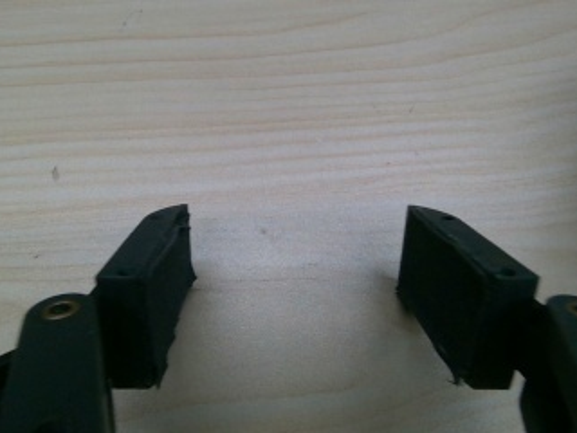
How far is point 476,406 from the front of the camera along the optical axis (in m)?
0.10

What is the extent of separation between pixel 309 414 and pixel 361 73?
122 millimetres

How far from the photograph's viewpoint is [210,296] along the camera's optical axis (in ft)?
0.35

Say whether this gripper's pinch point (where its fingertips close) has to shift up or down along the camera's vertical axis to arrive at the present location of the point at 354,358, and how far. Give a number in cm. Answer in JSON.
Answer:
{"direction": "down", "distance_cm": 3.0}

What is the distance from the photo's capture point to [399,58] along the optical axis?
159 mm

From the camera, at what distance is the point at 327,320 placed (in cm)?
10.5

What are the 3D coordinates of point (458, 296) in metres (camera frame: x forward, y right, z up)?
(0.074, 0.031, -0.015)

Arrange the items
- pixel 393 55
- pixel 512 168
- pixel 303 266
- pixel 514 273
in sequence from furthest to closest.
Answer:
pixel 393 55, pixel 512 168, pixel 303 266, pixel 514 273

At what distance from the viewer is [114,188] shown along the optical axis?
0.12 meters

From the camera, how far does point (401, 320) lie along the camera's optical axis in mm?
107

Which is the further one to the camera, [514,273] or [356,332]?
[356,332]

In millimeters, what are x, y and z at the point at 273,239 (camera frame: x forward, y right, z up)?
(116, -5, -7)

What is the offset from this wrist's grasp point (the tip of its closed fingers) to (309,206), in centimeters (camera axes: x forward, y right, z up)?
(0.9, 0.3, 1.0)

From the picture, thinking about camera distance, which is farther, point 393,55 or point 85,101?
point 393,55

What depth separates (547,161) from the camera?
0.14m

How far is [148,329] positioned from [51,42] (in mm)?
146

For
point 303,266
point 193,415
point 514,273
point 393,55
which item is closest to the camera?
point 514,273

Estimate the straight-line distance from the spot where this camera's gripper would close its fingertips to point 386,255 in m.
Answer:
0.03

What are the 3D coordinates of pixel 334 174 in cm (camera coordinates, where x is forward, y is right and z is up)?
(12.9, 1.5, 1.4)

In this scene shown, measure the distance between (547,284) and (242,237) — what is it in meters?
0.09

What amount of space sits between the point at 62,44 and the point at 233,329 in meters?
0.14

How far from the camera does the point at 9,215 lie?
0.376 ft

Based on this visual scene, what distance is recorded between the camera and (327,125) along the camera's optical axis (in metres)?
0.14

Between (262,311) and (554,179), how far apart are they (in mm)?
106

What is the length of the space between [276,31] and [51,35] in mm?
95

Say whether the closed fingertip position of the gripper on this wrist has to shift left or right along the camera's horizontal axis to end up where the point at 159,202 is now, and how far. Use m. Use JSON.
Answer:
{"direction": "left", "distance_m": 0.044}

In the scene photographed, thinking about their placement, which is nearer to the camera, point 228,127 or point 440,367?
point 440,367
